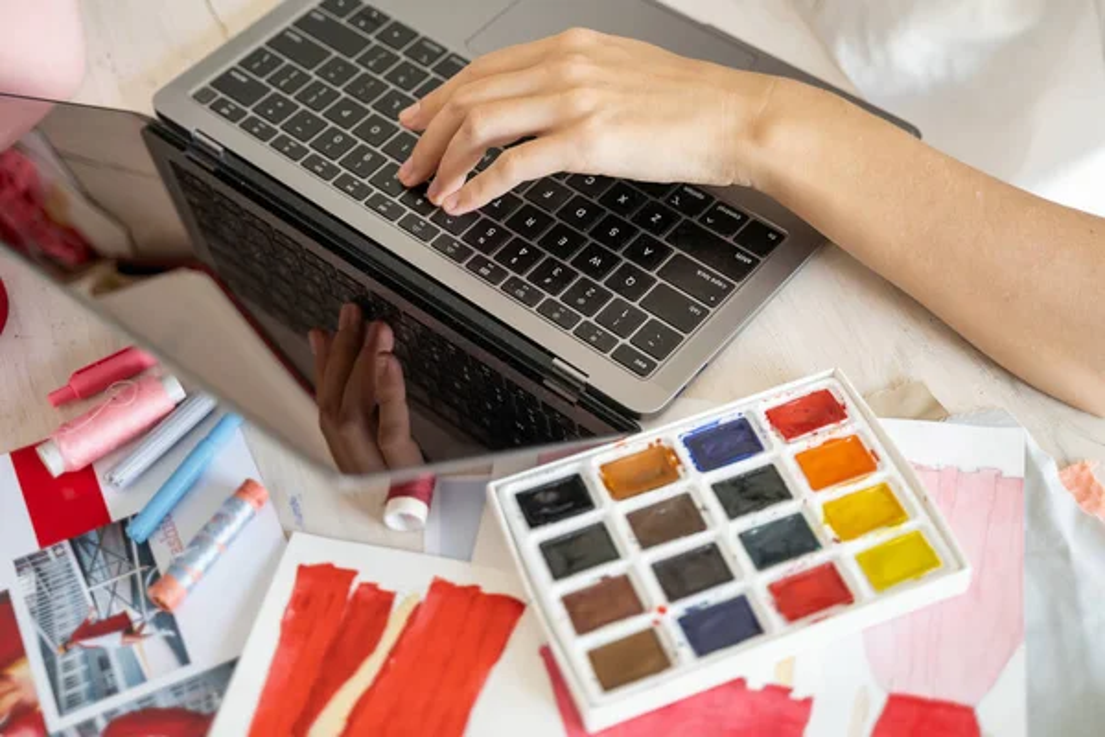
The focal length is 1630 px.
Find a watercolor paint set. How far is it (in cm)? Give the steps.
Location: (724, 544)
Edge pixels: (529, 592), (927, 496)
Apparent span = √((927 − 529)² + (592 − 496)²) = 409 px
True span ≈ 17.4 cm
Depth = focal length × true span / apparent span = 1630 × 17.4 / 409 = 69.3 cm
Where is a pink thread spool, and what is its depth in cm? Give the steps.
Location: (111, 422)
Edge pixels: (43, 463), (179, 382)
Apparent span = √((179 − 43)² + (463 − 382)²) = 158 px
True span ≈ 7.4 cm
Depth = focal length × true span / apparent span = 1630 × 7.4 / 158 = 76.3 cm
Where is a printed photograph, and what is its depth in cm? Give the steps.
Location: (98, 618)
Edge pixels: (72, 538), (120, 691)
Apparent span = √((120 − 72)² + (691 − 538)²) = 160 px
True span ≈ 7.0 cm
Depth = focal length × true span / apparent span = 1630 × 7.0 / 160 = 71.3 cm
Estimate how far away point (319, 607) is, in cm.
71.5
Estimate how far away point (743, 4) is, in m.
0.96
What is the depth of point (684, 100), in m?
0.82
